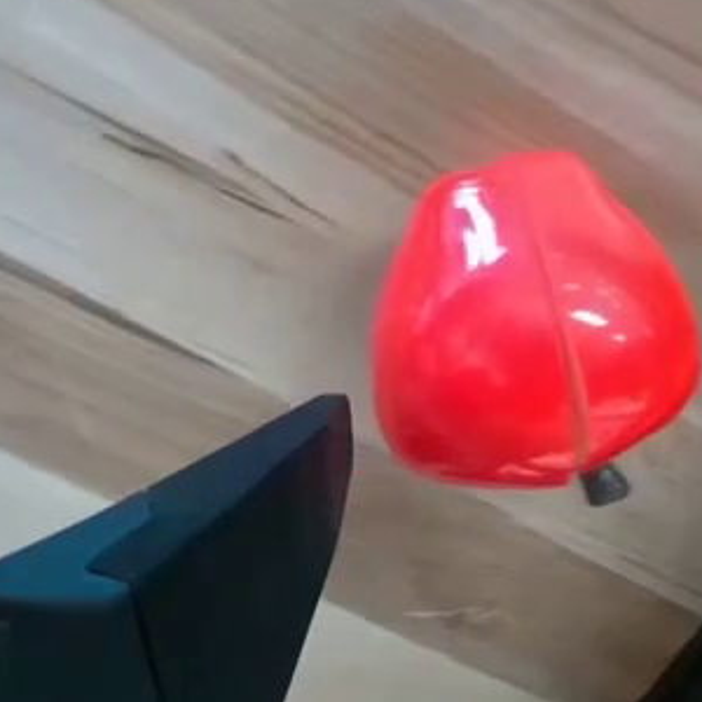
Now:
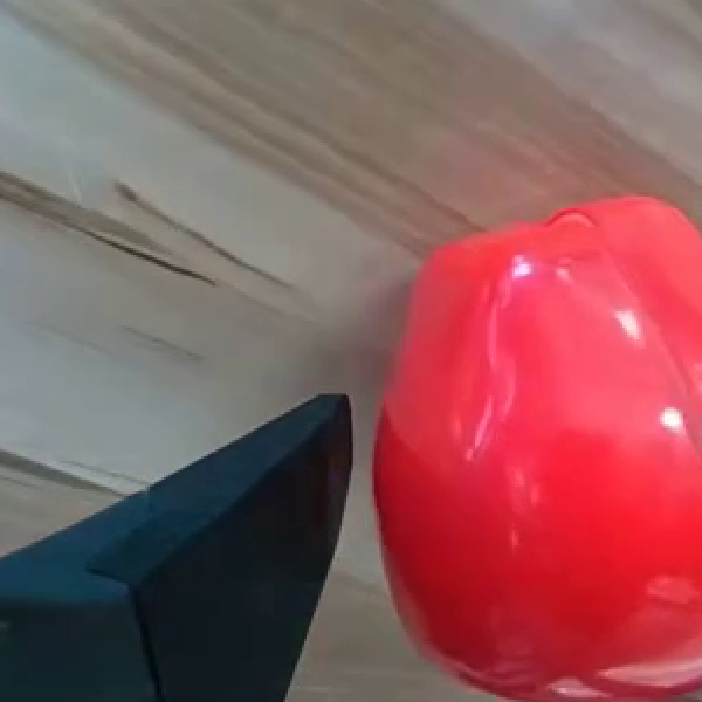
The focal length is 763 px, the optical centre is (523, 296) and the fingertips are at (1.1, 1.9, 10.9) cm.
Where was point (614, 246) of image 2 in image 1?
[532, 181]
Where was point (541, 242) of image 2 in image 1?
[482, 177]
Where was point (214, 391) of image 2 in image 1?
[281, 295]
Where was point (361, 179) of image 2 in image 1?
[387, 151]
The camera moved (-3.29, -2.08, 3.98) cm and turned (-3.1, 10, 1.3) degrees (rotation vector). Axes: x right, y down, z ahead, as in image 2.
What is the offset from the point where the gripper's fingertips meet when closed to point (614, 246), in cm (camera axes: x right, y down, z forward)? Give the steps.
Match in image 1: (532, 181)
Lens distortion: small
Without the rotation = (532, 181) rotated by (3.1, -10, -1.3) degrees = (394, 138)
Parallax in x = 394 - 614 = -220 px
Pixels from centre = 394 - 523 = -129 px
Depth = (focal length × move right - pixels from centre × move ahead) / parallax = (763 × (-3.29) - (-129) × 3.98) / (-220) = (-2510.27 - (-513.42)) / (-220) = -1996.85 / (-220) = 9.1 cm
Right of the camera = (x - centre x) × depth / focal length = (614 - 523) × 9.1 / 763 = 1.1 cm
Down from the camera = (y - centre y) × depth / focal length = (246 - 296) × 9.1 / 763 = -0.6 cm
From the fingertips = (right, down, depth) - fingertips = (1.1, -0.6, 9.1) - (1.1, 1.9, 10.9) = (0.0, -2.5, -1.8) cm
Between the fingers? no
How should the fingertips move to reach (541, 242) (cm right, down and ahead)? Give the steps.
Match in image 1: (482, 177)
Lens distortion: small
Without the rotation = (482, 177) rotated by (3.1, -10, -1.3) degrees = (341, 133)
Parallax in x = 341 - 541 = -200 px
Pixels from centre = 341 - 523 = -182 px
Depth = (focal length × move right - pixels from centre × move ahead) / parallax = (763 × (-3.29) - (-182) × 3.98) / (-200) = (-2510.27 - (-724.36)) / (-200) = -1785.91 / (-200) = 8.9 cm
Right of the camera = (x - centre x) × depth / focal length = (541 - 523) × 8.9 / 763 = 0.2 cm
Down from the camera = (y - centre y) × depth / focal length = (242 - 296) × 8.9 / 763 = -0.6 cm
From the fingertips = (right, down, depth) - fingertips = (0.2, -0.6, 8.9) - (1.1, 1.9, 10.9) = (-0.9, -2.5, -2.0) cm
Between the fingers? no
